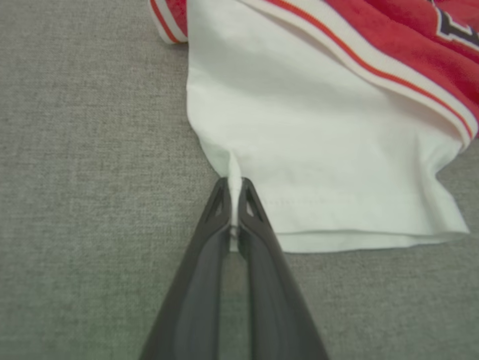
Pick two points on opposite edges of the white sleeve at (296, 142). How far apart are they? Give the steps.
Actual size ≈ 14.2 cm
Opposite edges: (188, 77), (453, 237)
Apparent size = √((453 − 188)² + (237 − 77)²) = 310 px
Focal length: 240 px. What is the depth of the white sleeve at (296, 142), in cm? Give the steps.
Depth = focal length × actual size ÷ apparent size = 240 × 14.2 ÷ 310 = 11.0 cm
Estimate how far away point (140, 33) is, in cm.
13.2
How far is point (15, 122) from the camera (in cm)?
10.1
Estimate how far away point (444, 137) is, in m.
0.112
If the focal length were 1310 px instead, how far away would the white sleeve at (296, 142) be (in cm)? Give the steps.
Depth = focal length × actual size ÷ apparent size = 1310 × 14.2 ÷ 310 = 60.0 cm
